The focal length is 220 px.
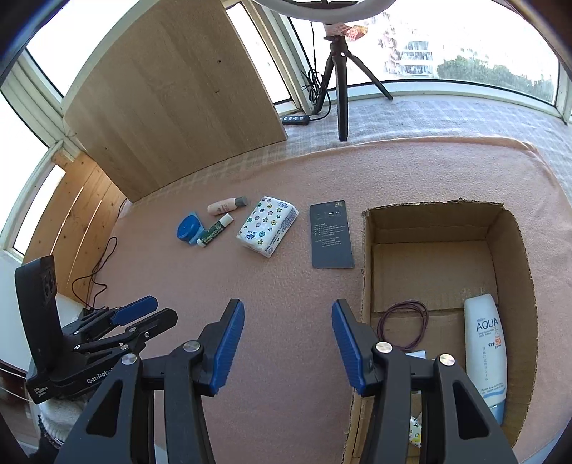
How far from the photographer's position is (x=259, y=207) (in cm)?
30.4

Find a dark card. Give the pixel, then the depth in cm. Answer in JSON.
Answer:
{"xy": [331, 234], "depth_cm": 27.5}

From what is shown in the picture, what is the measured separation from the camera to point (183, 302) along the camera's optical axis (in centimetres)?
31.8

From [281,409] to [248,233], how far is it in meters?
0.224

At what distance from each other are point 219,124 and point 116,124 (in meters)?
0.295

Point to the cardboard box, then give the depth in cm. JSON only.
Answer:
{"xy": [366, 278], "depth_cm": 17.7}

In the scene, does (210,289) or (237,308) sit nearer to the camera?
(237,308)

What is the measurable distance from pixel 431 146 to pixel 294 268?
0.297 meters

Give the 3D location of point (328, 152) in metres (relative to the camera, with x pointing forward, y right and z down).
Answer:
(0.344, 0.069, -0.161)

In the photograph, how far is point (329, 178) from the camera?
319 millimetres

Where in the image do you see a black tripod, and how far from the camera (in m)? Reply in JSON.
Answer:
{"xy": [338, 78], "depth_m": 0.282}

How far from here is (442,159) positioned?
0.259 metres

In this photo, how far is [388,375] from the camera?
0.060 metres

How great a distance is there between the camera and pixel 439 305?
18.3cm

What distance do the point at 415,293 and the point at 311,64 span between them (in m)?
0.439

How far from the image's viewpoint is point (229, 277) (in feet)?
1.001

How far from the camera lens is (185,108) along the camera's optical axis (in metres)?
0.352

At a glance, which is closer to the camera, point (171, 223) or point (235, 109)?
point (235, 109)

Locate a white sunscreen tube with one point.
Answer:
[485, 353]

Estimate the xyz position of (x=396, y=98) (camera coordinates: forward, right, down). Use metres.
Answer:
(0.364, 0.243, -0.333)

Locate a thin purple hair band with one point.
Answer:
[405, 328]
